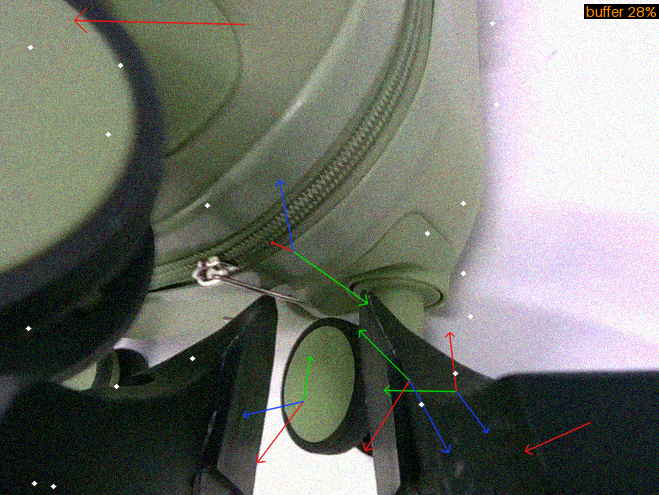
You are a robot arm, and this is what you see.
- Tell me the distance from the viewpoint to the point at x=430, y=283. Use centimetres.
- 15.0 centimeters.
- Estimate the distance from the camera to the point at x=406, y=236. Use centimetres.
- 13.6 centimeters.
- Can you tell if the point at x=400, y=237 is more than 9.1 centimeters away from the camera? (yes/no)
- Yes.
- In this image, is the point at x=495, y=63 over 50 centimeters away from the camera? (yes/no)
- No.
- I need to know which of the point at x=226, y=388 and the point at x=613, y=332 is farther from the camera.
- The point at x=613, y=332.
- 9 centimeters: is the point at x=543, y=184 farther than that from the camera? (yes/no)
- Yes.
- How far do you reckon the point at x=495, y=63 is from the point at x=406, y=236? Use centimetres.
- 15.4 centimeters.
